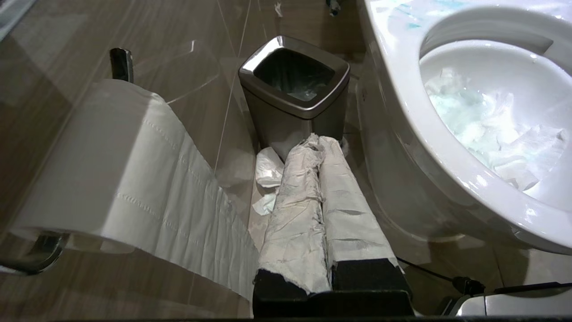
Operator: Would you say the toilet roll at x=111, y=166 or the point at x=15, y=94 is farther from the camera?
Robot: point at x=15, y=94
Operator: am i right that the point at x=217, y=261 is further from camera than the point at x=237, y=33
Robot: no
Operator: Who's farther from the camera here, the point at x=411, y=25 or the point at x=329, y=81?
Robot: point at x=329, y=81
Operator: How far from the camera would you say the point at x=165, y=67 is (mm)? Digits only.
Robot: 381
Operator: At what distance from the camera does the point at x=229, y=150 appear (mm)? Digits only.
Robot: 655
